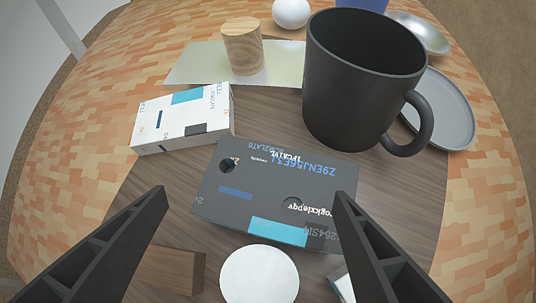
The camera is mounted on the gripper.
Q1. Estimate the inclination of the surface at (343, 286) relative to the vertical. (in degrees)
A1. 90

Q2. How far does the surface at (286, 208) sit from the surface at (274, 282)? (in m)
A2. 0.05

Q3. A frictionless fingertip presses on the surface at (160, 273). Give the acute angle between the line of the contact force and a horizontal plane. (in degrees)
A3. 90

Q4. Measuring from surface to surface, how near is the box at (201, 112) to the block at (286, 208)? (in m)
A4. 0.02

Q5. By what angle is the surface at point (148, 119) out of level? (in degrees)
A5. 0

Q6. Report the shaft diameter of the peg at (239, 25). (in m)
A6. 0.04

